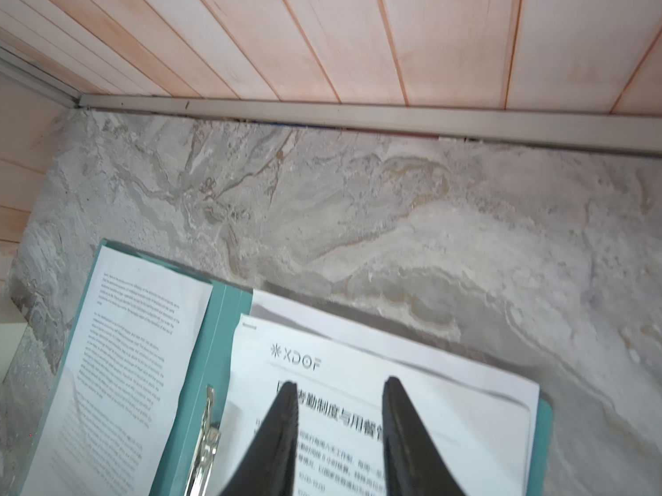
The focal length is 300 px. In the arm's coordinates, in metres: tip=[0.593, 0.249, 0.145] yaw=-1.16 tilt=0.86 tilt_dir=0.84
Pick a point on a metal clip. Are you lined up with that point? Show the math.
Metal clip: at (209, 433)
Where the gripper would land if it went straight down: (409, 358)
Offset right in the picture ≈ -0.170 m
Offset up in the picture ≈ -0.060 m
Picture right, in the arm's axes = (cos(yaw), sin(yaw)) = (cos(-1.16), sin(-1.16)) = (0.399, -0.917)
Picture up, in the arm's axes = (-sin(yaw), cos(yaw)) = (0.917, 0.399)
Move = offset right × picture right + offset up × picture up = -0.170 × (0.399, -0.917) + (-0.060) × (0.917, 0.399) = (-0.123, 0.132) m
New position = tip + move = (0.593, 0.249) + (-0.123, 0.132) = (0.470, 0.381) m
Length of the move = √((-0.123)² + 0.132²) = 0.180 m
Lined up (within 0.02 m)? 0.180 ≥ 0.02, so no
